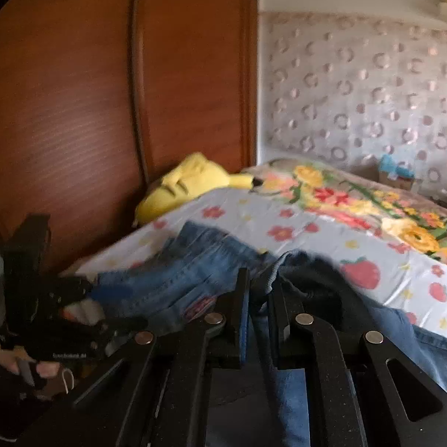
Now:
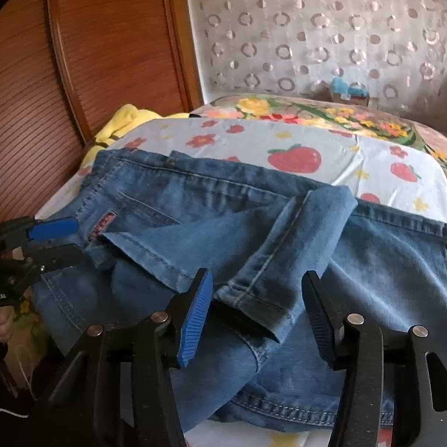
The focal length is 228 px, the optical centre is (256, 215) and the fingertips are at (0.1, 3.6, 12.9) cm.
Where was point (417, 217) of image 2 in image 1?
[439, 337]
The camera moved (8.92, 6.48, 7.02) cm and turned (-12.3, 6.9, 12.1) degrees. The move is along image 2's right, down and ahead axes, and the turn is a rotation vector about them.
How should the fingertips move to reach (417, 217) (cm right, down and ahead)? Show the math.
Match in image 1: (439, 337)
Lens distortion: too large to triangulate
Depth ≈ 19.4 cm
Right of the camera ≈ 16.8 cm
Down from the camera ≈ 0.2 cm
Offset = (right, down, depth) − fingertips = (16.8, 0.2, 19.4) − (0.1, 3.6, 12.9) = (16.7, -3.4, 6.5) cm
Between the fingers? no
